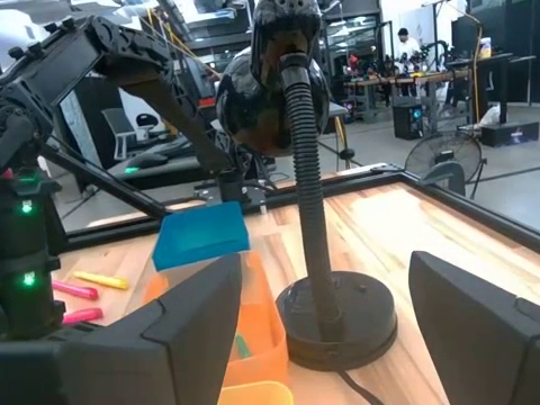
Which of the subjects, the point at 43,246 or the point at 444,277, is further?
the point at 43,246

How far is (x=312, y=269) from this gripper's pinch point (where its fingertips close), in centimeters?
21.1

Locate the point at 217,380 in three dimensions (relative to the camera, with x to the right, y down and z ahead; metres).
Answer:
(-0.012, 0.041, 0.083)

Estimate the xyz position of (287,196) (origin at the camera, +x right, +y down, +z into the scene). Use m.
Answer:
(0.039, -0.013, 0.786)

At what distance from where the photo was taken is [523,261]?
1.407 ft

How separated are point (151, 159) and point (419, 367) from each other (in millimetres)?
1027

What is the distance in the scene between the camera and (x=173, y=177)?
1.103 m

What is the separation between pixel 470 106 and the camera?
14.252 ft

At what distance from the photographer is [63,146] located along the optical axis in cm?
73.5

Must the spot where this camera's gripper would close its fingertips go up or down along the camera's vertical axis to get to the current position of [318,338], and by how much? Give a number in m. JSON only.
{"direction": "down", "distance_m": 0.106}

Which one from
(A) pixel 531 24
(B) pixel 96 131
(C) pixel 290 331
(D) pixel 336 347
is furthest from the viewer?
(B) pixel 96 131

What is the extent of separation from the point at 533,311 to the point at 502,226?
1.725 feet

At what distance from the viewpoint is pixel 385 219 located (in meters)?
0.622

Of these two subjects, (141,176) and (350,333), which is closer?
(350,333)

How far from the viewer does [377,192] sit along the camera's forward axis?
29.83 inches

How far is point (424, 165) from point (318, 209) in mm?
2738

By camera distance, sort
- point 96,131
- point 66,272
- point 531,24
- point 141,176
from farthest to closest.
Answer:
1. point 96,131
2. point 531,24
3. point 141,176
4. point 66,272

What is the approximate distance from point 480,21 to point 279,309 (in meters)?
5.045

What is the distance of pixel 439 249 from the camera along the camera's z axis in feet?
1.625

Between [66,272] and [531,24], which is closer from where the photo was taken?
[66,272]

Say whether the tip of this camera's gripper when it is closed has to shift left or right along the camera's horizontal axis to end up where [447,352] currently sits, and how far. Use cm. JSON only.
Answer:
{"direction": "right", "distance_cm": 2.4}

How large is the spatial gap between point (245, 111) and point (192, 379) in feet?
1.108

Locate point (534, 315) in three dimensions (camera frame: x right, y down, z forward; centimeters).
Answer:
(4.9, 2.1, 6.4)

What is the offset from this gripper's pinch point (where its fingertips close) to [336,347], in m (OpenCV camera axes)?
(0.043, 0.110, 0.213)

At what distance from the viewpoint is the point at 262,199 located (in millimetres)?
763

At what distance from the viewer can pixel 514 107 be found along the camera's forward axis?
4.979m

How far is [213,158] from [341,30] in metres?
4.809
